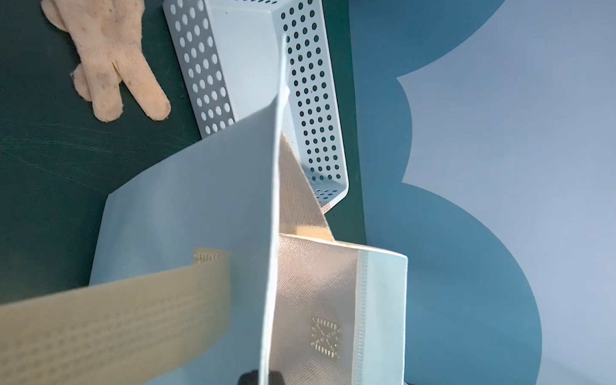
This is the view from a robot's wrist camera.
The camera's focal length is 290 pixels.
What distance is the beige glove seen at (101, 18) from the camera at? Report lengths in metres. No need to be exact.
Answer:
0.25 m
Need depth of the spot at (57, 135) from the camera. Report lengths in metres. No need to be exact.
Answer:
0.23 m
The spot at (231, 38) is it farther from camera than the spot at (6, 96)? True or false?
Answer:
True
How much distance separates the camera from the spot at (604, 326)? Report lengths in metres. No need to be exact.
Answer:
0.57 m
How far does the spot at (585, 139) lie from the point of view of this shot? Report lengths in metres. No need to be exact.
Answer:
0.55 m
Do you think the spot at (343, 49) or the spot at (565, 98) is closer to the camera?
Answer:
The spot at (565, 98)
